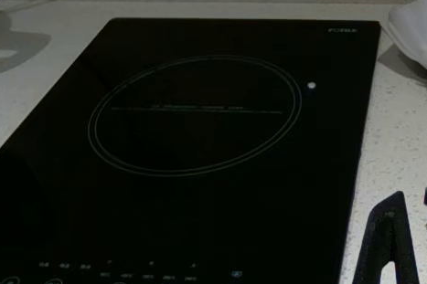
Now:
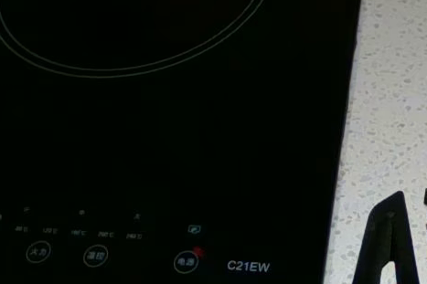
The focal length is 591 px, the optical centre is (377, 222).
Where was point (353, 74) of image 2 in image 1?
[358, 173]
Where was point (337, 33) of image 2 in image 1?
[347, 146]
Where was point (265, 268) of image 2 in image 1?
out of view
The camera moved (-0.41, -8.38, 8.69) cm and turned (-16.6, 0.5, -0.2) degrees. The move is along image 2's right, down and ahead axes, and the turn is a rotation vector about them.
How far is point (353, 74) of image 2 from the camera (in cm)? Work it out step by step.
In image 1: (358, 173)
Lens distortion: small
Corrected for the turn = (358, 173) rotated by (16.6, -0.5, 0.2) degrees = (352, -9)
Shift in y = -9 − 74 = -83 px
Pixels from centre = -9 − 222 = -231 px
Depth = (focal length × move down − pixels from centre × move ahead) ÷ shift = (591 × (-8.38) − (-231) × 8.69) ÷ (-83) = (-4952.58 − (-2007.39)) ÷ (-83) = -2945.19 ÷ (-83) = 35.5 cm
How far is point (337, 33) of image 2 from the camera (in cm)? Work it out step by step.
In image 1: (347, 146)
Lens distortion: small
Corrected for the turn = (347, 146) rotated by (16.6, -0.5, 0.2) degrees = (340, -40)
Shift in y = -40 − 33 = -73 px
Pixels from centre = -40 − 222 = -262 px
Depth = (focal length × move down − pixels from centre × move ahead) ÷ shift = (591 × (-8.38) − (-262) × 8.69) ÷ (-73) = (-4952.58 − (-2276.78)) ÷ (-73) = -2675.8 ÷ (-73) = 36.7 cm
